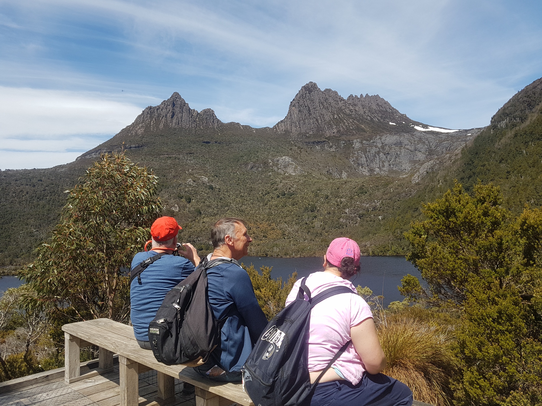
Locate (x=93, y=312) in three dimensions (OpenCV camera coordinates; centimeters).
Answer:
(-212, 131, 445)

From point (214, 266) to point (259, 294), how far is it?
28.9 feet

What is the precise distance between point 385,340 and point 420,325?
1.49m

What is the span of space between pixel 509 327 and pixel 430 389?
94cm

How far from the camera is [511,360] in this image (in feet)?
10.7

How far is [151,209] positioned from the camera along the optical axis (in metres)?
4.34

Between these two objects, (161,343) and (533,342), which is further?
(533,342)

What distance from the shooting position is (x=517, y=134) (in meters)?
55.7

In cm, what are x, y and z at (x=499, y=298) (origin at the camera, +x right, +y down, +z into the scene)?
(226, 94, 369)

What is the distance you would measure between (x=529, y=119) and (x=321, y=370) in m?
70.2

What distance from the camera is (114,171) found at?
4270 millimetres

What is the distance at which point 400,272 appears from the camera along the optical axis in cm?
3262

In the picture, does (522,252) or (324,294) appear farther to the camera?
(522,252)

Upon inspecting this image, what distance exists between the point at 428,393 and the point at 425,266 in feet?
14.4

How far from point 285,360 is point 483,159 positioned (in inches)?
2512

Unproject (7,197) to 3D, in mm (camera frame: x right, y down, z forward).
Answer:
(-31042, -627, 43750)

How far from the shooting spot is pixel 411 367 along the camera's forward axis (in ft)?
9.92

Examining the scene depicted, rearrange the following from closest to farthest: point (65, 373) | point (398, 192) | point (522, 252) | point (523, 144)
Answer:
point (65, 373)
point (522, 252)
point (523, 144)
point (398, 192)

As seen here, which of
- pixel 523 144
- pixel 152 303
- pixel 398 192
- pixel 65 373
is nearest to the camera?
pixel 152 303

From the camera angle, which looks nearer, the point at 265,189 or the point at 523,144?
the point at 523,144

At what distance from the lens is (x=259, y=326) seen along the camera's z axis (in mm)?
1715

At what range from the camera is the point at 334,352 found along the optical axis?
1.50 m

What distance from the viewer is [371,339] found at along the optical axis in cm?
146
